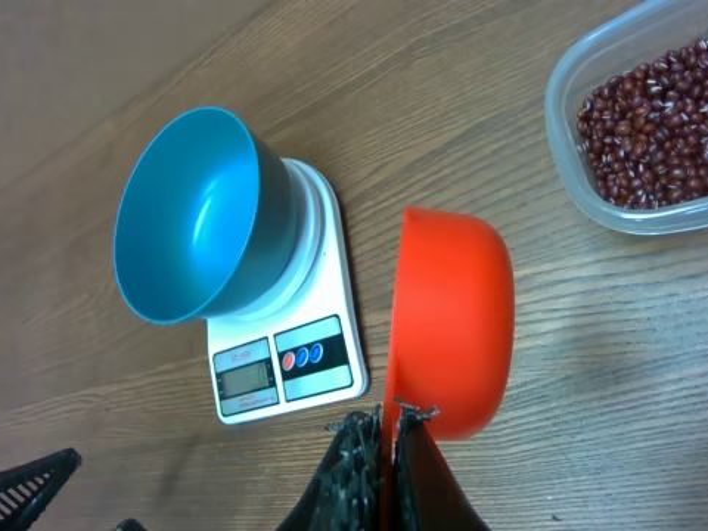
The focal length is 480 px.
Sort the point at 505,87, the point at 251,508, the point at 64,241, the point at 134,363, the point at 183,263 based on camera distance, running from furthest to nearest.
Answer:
1. the point at 64,241
2. the point at 134,363
3. the point at 183,263
4. the point at 251,508
5. the point at 505,87

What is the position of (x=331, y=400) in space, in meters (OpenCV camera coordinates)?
(-0.016, 0.101, 0.361)

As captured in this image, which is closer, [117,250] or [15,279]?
[117,250]

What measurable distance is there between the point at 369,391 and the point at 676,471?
20.1 cm

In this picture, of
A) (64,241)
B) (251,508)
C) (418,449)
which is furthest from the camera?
(64,241)

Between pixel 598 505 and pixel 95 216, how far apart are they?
0.644 m

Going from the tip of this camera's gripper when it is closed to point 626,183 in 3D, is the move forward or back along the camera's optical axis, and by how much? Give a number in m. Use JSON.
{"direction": "forward", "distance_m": 0.149}

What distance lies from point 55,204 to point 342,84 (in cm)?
50.8

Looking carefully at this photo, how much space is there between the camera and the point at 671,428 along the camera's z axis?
24.6cm

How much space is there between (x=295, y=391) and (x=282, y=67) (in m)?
0.326

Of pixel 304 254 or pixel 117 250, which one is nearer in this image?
pixel 304 254

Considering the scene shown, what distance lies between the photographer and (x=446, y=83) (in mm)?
377

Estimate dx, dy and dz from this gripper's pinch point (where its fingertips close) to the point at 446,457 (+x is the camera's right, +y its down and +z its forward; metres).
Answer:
(0.054, 0.094, 0.221)

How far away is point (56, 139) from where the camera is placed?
0.729 metres

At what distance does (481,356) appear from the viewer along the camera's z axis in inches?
3.99

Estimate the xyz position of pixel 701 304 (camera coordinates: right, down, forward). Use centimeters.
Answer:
(19.3, 2.2, 24.9)

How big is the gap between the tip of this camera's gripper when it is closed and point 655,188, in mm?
215

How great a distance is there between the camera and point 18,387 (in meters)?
0.668

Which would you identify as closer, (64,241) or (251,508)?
(251,508)

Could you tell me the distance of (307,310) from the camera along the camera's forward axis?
0.381 metres

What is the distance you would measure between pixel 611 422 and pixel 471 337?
0.218 metres

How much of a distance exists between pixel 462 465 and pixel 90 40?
600mm

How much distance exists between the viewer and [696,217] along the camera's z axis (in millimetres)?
202

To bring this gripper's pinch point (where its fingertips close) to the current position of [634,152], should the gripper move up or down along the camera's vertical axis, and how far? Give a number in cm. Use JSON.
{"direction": "up", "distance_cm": 9.5}

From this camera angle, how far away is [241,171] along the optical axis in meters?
0.420

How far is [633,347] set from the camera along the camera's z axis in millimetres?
264

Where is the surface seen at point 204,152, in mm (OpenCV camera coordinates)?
(-126, -96, 417)
